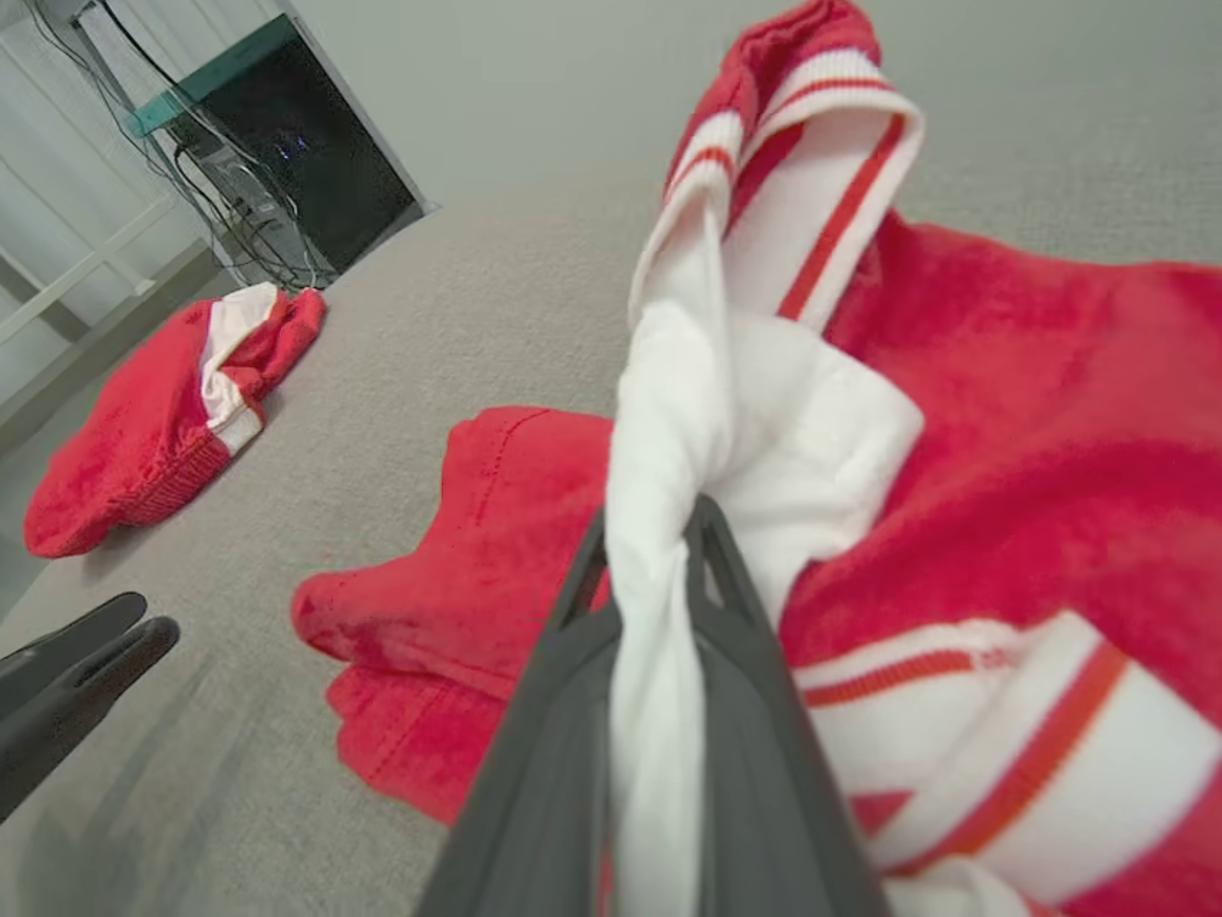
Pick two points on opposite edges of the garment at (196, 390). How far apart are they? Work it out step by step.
Actual size ≈ 19.1 cm
Opposite edges: (37, 555), (288, 296)
Size in the image = √((288 - 37)² + (555 - 296)²) = 361 px
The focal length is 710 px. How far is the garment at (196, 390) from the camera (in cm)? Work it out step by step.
Depth = focal length × actual size / size in the image = 710 × 19.1 / 361 = 37.6 cm
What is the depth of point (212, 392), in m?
0.387
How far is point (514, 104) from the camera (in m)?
0.791
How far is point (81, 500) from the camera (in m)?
0.348
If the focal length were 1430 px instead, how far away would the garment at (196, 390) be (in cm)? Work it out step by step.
Depth = focal length × actual size / size in the image = 1430 × 19.1 / 361 = 75.7 cm
